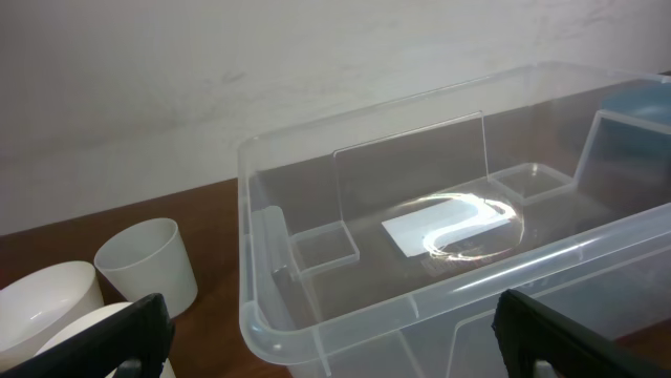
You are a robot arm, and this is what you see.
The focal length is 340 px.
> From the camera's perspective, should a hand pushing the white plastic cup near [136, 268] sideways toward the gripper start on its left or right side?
left
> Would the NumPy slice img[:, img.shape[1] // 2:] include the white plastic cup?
no
